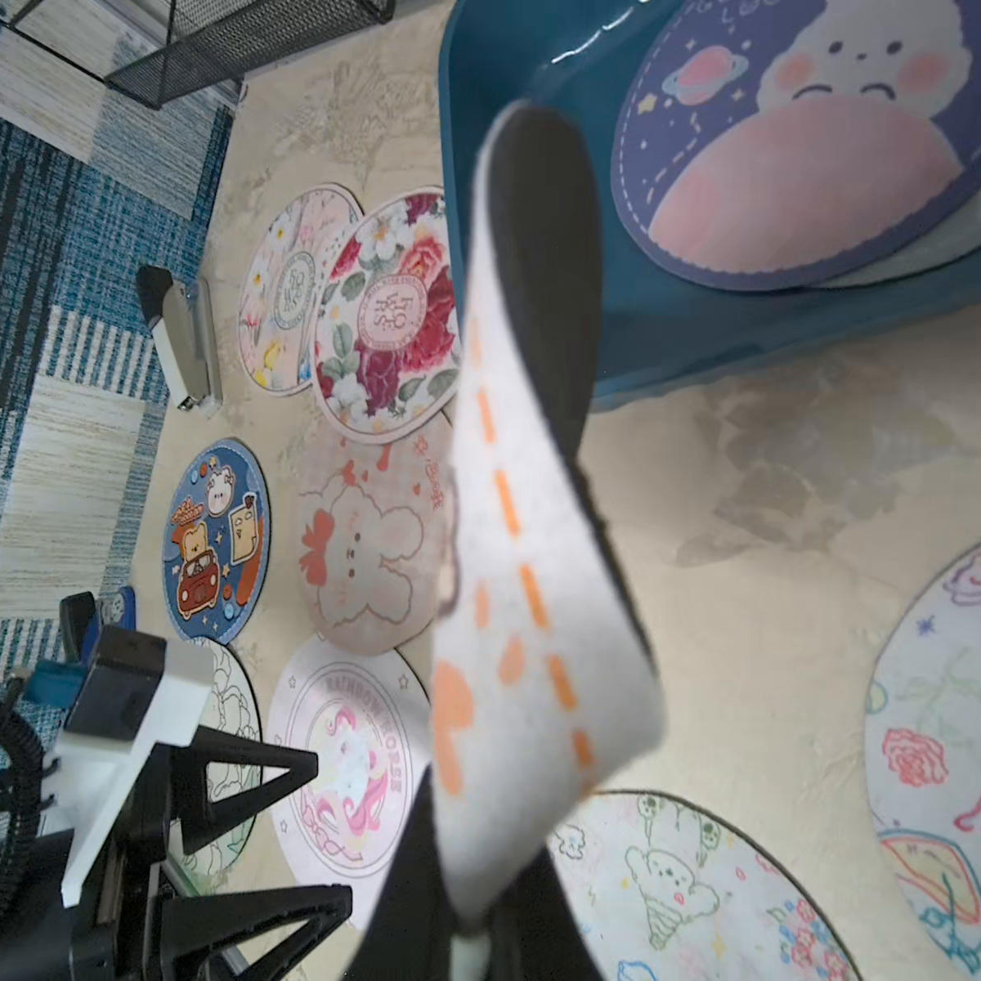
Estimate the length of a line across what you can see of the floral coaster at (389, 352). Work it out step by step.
Real size ~ 17.8 cm
Opposite edges: (370, 213), (395, 438)
Size in pixels = sqrt((395 - 370)**2 + (438 - 213)**2) = 226 px
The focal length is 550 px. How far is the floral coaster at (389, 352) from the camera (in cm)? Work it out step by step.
Depth = focal length * real size / size in pixels = 550 * 17.8 / 226 = 43.3 cm
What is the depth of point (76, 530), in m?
0.65
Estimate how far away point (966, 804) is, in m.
0.20
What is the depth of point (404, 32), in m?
0.45
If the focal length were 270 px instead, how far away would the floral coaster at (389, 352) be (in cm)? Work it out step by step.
Depth = focal length * real size / size in pixels = 270 * 17.8 / 226 = 21.3 cm
